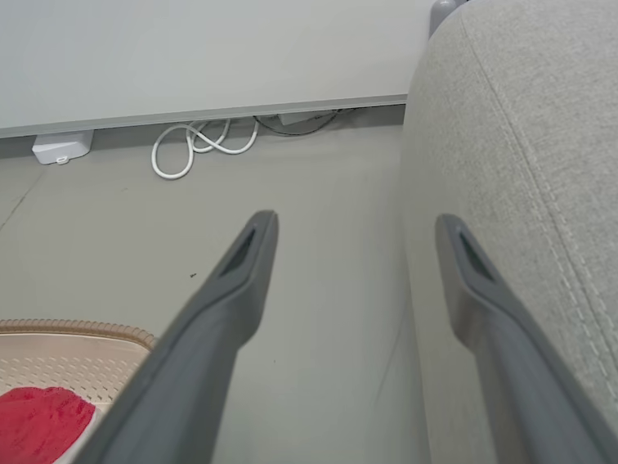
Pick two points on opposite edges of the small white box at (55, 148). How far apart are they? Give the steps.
Physical span ≈ 10.2 cm
Edges: (33, 151), (90, 145)
Apparent span = √((90 − 33)² + (151 − 145)²) = 57 px
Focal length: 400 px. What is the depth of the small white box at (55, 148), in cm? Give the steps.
Distance = focal length × physical span / apparent span = 400 × 10.2 / 57 = 71.6 cm
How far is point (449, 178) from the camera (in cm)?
25.8
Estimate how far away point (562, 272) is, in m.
0.16
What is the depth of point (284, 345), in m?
0.49
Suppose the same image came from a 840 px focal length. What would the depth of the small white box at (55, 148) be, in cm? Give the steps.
Distance = focal length × physical span / apparent span = 840 × 10.2 / 57 = 150.3 cm
